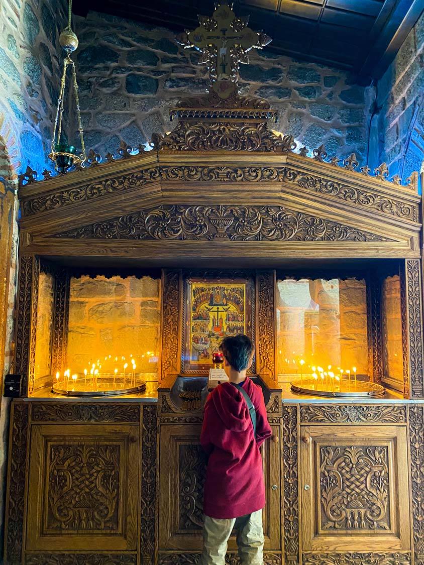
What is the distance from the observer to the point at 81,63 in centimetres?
428

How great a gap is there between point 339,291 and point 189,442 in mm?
1844

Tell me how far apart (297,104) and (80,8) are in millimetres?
2605

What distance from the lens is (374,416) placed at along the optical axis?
2580mm

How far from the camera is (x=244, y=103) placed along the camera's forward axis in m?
2.64

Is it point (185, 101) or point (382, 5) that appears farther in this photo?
point (382, 5)

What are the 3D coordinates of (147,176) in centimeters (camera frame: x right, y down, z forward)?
(-44, -73, 263)

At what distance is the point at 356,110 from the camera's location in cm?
421

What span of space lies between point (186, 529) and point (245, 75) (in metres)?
4.30

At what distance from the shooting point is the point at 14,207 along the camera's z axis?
2596mm

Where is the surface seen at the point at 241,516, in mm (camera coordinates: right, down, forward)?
(170, 1331, 2191)

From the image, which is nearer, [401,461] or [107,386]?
[401,461]

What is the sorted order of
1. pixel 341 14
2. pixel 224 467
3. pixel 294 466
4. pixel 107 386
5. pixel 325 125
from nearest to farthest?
pixel 224 467
pixel 294 466
pixel 107 386
pixel 341 14
pixel 325 125

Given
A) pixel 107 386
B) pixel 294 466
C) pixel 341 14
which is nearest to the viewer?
pixel 294 466

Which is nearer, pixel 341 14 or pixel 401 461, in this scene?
pixel 401 461

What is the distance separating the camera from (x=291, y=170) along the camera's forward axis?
2635 mm

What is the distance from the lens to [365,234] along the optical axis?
2.67 metres

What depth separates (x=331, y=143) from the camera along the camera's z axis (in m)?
4.18

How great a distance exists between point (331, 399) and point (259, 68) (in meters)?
3.60

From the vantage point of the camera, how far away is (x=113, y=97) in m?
4.26

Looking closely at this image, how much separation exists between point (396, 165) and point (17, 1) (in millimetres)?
3402

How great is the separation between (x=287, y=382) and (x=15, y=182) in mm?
2626

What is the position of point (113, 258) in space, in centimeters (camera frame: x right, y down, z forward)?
(-70, -17, 273)
